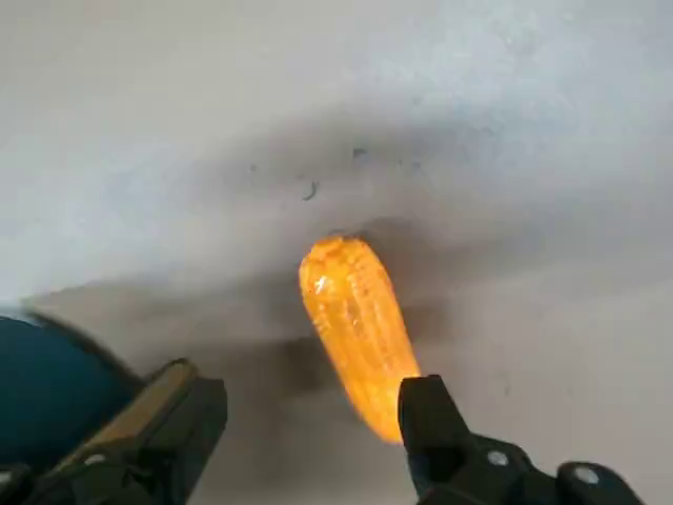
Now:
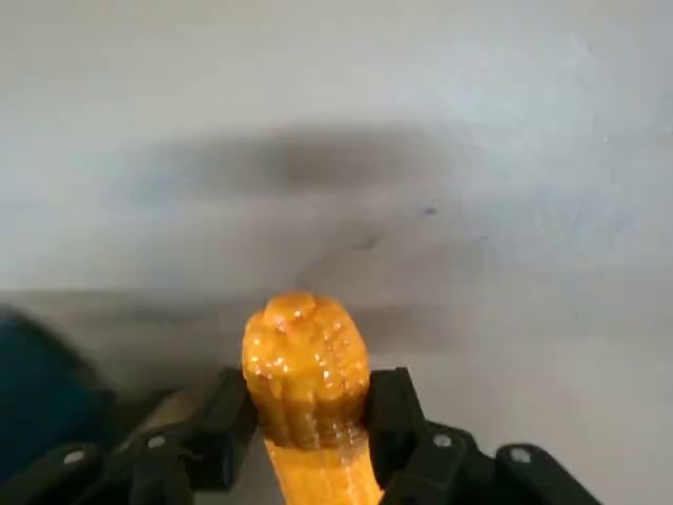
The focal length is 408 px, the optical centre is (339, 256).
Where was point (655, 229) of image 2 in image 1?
[578, 123]
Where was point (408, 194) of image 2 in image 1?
[338, 139]
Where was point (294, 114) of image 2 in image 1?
[224, 88]
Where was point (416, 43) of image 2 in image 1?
out of view
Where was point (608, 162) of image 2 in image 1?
[515, 67]
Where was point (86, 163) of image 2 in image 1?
[68, 171]
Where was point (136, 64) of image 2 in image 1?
[87, 76]
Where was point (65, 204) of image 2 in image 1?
[60, 210]
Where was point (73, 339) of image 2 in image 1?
[92, 327]
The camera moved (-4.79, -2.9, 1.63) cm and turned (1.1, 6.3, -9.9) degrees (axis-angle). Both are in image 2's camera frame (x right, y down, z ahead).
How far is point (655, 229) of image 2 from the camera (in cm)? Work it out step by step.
Match in image 1: (578, 123)
Lens distortion: small
Corrected for the turn = (578, 123) rotated by (-1.1, -6.3, 9.9) degrees = (537, 175)
Disparity in x = 537 - 655 = -118 px
Pixels from centre = 537 - 339 = 198 px
Depth = (focal length * move right - pixels from centre * move ahead) / disparity = (408 * (-4.79) - 198 * 1.63) / (-118) = (-1954.32 - 322.74) / (-118) = -2277.06 / (-118) = 19.3 cm
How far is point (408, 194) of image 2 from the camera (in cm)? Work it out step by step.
Match in image 1: (338, 139)
Lens distortion: small
Corrected for the turn = (338, 139) rotated by (-1.1, -6.3, 9.9) degrees = (313, 145)
Disparity in x = 313 - 408 = -95 px
Pixels from centre = 313 - 339 = -26 px
Depth = (focal length * move right - pixels from centre * move ahead) / disparity = (408 * (-4.79) - (-26) * 1.63) / (-95) = (-1954.32 - (-42.38)) / (-95) = -1911.94 / (-95) = 20.1 cm
